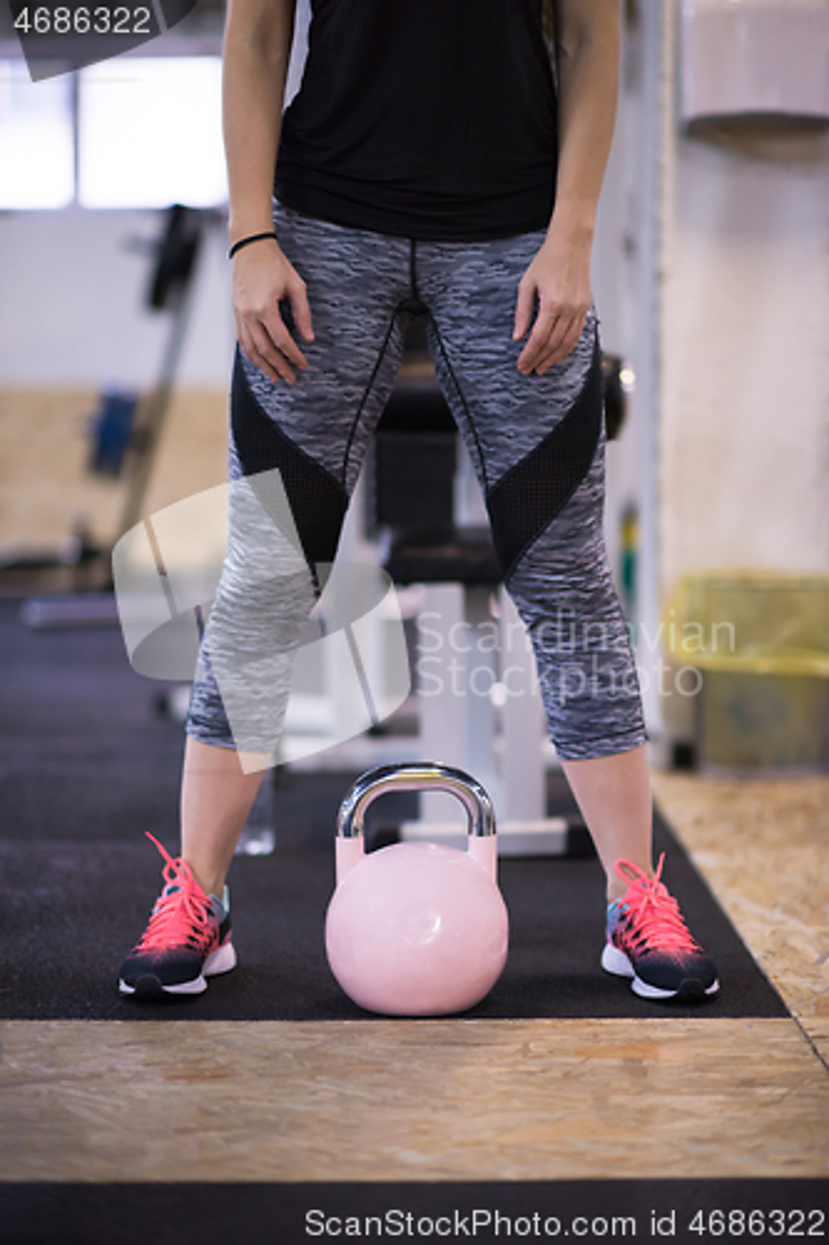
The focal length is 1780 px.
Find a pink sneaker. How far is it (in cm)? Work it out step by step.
Position in the image: (180, 939)
Edge pixels: (160, 997), (187, 865)
Size in the image = √((187 - 160)² + (997 - 865)²) = 135 px
Real size ≈ 16.1 cm
Distance from the camera = focal length · real size / size in the image = 1780 · 16.1 / 135 = 212.3 cm
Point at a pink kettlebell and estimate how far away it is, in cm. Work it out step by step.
Position in the image: (416, 905)
Edge pixels: (416, 765), (416, 1014)
Size in the image = 1014 - 765 = 249 px
Real size ≈ 28.2 cm
Distance from the camera = focal length · real size / size in the image = 1780 · 28.2 / 249 = 201.6 cm
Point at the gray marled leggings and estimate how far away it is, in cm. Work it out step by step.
Position in the image: (496, 434)
Edge pixels: (337, 225), (566, 758)
Size in the image = √((566 - 337)² + (758 - 225)²) = 580 px
Real size ≈ 67.8 cm
Distance from the camera = focal length · real size / size in the image = 1780 · 67.8 / 580 = 208.1 cm
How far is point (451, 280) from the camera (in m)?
2.063
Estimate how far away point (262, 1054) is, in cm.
195.1
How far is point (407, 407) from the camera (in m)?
2.601
